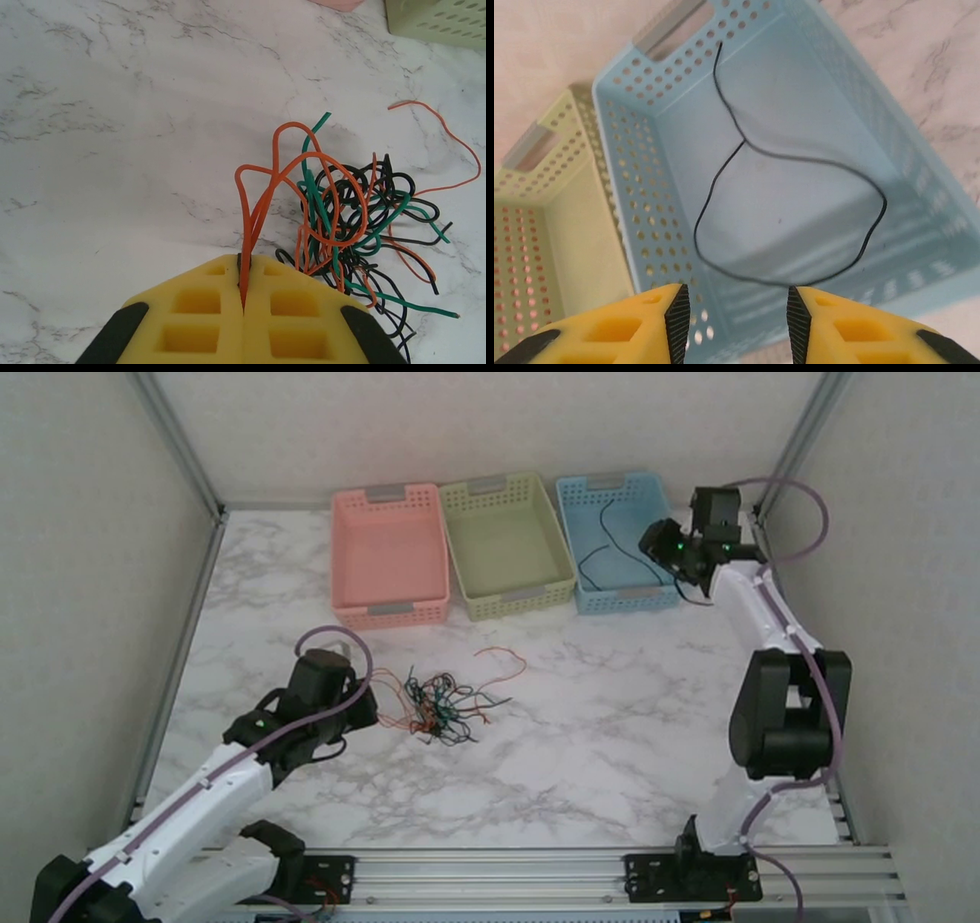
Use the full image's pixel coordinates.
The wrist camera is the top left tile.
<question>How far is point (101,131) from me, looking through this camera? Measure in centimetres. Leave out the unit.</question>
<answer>17.4</answer>
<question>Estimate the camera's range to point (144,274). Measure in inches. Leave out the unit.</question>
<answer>6.9</answer>
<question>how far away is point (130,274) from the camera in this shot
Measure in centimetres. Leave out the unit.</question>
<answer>17.2</answer>
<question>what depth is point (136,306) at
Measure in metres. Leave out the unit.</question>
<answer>0.064</answer>
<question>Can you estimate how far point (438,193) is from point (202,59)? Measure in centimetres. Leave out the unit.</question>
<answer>24.2</answer>
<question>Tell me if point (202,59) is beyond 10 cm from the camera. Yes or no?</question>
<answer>Yes.</answer>
